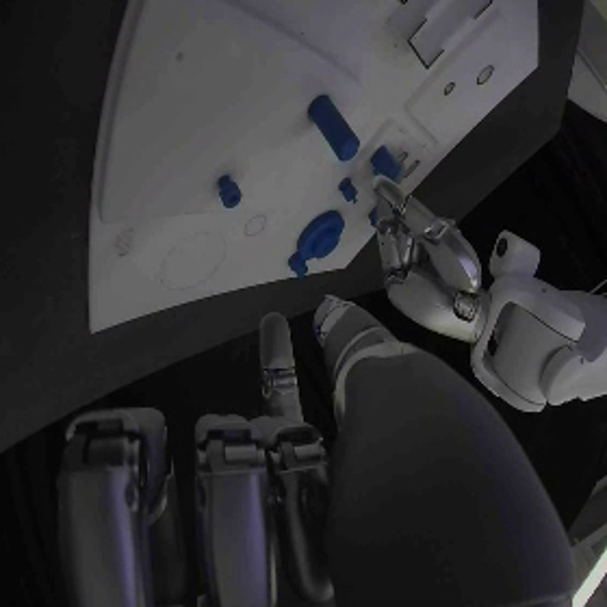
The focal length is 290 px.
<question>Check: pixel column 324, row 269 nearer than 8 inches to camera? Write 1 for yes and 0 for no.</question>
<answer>0</answer>
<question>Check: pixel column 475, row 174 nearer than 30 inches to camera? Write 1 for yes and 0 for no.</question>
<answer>1</answer>
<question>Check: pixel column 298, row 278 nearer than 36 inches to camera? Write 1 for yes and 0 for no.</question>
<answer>1</answer>
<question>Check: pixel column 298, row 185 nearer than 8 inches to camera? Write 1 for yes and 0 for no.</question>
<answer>0</answer>
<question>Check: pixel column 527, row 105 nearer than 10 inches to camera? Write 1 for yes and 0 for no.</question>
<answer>0</answer>
